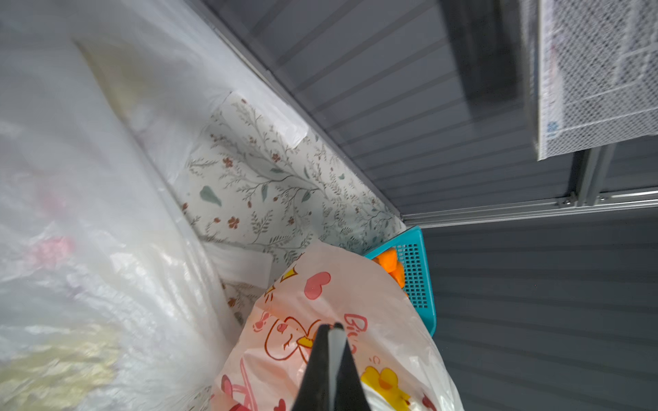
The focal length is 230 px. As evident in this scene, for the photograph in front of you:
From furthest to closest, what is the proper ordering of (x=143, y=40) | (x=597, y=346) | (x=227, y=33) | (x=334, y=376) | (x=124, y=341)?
(x=597, y=346)
(x=227, y=33)
(x=143, y=40)
(x=124, y=341)
(x=334, y=376)

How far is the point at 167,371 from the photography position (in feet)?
0.796

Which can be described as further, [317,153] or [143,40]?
[317,153]

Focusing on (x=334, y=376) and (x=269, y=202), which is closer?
(x=334, y=376)

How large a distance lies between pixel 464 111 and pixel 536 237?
42.0 cm

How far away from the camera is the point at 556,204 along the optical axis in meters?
0.598

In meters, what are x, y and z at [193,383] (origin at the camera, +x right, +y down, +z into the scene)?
(-0.153, 0.189, 0.260)

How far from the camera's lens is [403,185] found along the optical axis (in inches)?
27.03

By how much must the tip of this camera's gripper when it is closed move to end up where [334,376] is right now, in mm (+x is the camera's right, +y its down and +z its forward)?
(2, -3, -28)

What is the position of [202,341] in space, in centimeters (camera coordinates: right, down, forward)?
(-14.7, 14.9, 26.8)

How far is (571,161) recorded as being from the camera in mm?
495

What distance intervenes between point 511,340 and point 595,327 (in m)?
0.155

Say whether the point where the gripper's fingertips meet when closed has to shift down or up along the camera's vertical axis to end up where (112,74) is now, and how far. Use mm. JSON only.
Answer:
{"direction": "up", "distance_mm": 176}

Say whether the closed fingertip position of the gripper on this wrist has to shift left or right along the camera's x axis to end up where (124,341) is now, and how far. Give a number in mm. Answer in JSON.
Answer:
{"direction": "left", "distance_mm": 196}

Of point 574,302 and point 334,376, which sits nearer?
point 334,376

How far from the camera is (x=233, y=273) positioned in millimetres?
309

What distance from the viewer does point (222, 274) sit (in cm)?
30.0

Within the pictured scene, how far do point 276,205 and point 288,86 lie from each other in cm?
23.3

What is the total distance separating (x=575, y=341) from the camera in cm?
49.5

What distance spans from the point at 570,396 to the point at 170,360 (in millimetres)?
732

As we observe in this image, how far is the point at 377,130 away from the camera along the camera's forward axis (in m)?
0.518

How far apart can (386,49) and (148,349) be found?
480 millimetres

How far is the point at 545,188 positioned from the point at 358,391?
0.764 metres

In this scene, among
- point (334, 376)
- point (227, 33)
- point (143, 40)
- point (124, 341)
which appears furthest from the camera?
point (227, 33)

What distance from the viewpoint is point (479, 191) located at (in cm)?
64.7

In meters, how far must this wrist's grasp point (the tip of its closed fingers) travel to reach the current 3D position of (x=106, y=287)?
0.243

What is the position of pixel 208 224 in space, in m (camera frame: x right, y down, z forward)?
(-0.155, 0.024, 0.297)
